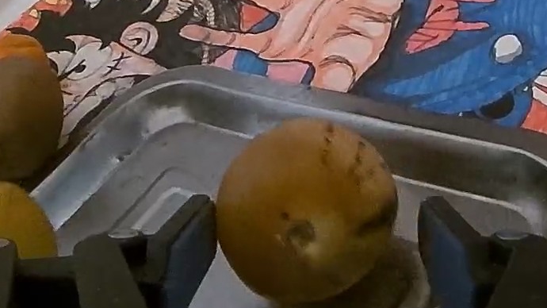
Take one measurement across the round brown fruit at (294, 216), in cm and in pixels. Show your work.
Physical size ≈ 4.2 cm
Edge pixels: (225, 256), (385, 166)
Size in pixels = √((385 - 225)² + (256 - 166)²) = 184 px
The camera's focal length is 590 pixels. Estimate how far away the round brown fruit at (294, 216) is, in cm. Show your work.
Depth = focal length × physical size / size in pixels = 590 × 4.2 / 184 = 13.5 cm
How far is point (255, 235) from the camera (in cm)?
12.4
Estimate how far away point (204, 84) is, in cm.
24.2
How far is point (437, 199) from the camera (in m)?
0.123
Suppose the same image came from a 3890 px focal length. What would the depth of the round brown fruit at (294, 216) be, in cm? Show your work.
Depth = focal length × physical size / size in pixels = 3890 × 4.2 / 184 = 88.8 cm
